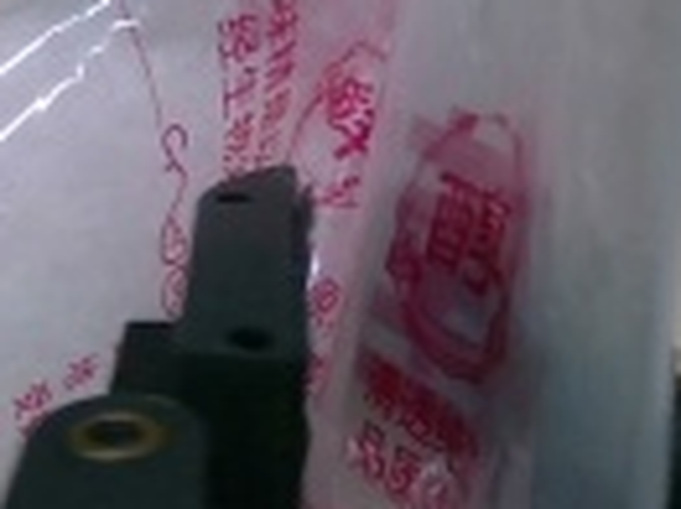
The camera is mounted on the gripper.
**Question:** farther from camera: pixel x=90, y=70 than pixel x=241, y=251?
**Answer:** yes

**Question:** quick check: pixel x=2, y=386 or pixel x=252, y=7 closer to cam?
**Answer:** Of pixel x=2, y=386 and pixel x=252, y=7, the lower depth value goes to pixel x=2, y=386.

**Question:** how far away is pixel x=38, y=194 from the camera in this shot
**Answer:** The z-distance from the camera to pixel x=38, y=194 is 5.0 in.

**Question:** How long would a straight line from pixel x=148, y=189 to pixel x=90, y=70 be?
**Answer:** The straight-line distance between pixel x=148, y=189 and pixel x=90, y=70 is 0.8 in.

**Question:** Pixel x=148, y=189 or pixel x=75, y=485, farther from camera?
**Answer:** Measured from the camera, the farther of pixel x=148, y=189 and pixel x=75, y=485 is pixel x=148, y=189.

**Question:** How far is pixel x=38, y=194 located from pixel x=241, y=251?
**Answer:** The estimated distance from pixel x=241, y=251 to pixel x=38, y=194 is 1.8 in.

